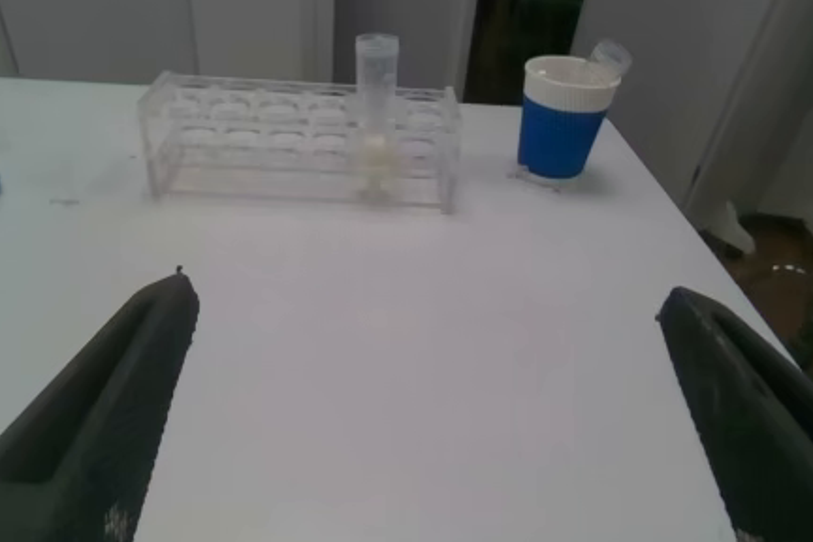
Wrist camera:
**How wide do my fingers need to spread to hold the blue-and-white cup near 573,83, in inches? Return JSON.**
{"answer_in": 2.5}

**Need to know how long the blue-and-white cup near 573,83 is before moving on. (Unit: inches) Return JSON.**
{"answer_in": 4.0}

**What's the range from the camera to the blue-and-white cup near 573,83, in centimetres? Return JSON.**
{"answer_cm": 51.5}

